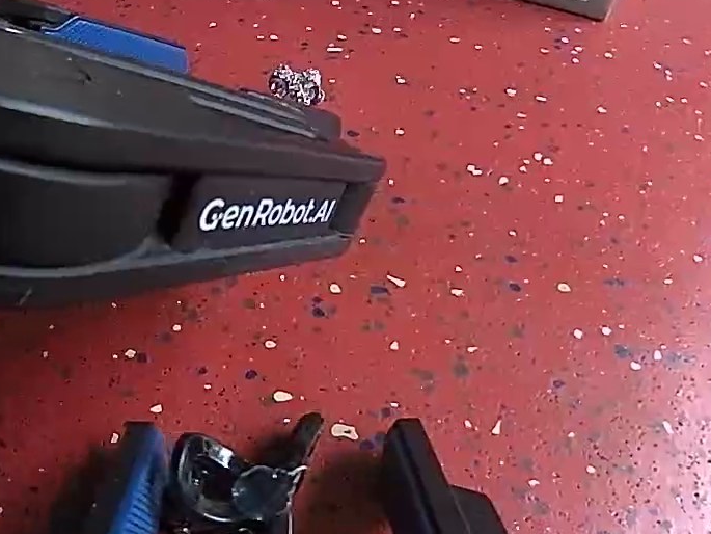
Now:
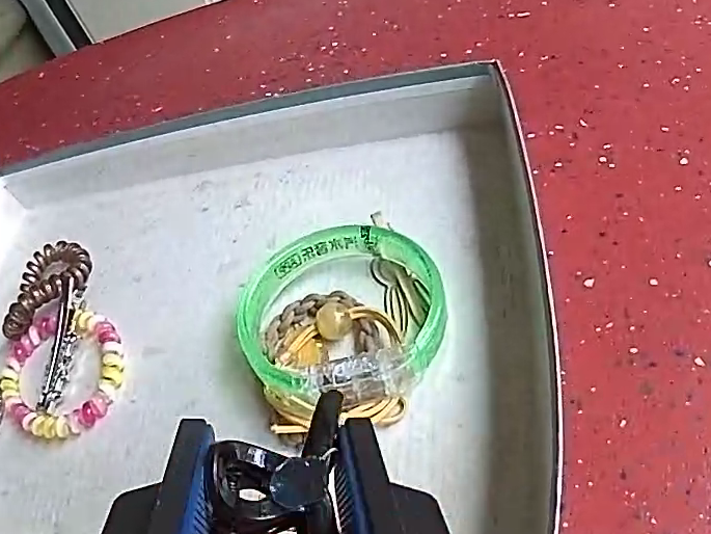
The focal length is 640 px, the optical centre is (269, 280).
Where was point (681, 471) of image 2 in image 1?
[672, 4]
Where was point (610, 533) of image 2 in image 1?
[634, 5]
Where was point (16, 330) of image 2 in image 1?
out of view
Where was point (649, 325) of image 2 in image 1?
out of view
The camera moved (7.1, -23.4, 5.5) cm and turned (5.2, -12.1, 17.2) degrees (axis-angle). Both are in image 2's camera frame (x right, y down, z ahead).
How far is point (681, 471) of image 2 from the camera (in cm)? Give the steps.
Match in image 1: (672, 4)
Lens distortion: too large to triangulate
Estimated depth ≈ 16.3 cm
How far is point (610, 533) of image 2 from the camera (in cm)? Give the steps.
Match in image 1: (634, 5)
Lens distortion: too large to triangulate
Estimated depth ≈ 16.1 cm
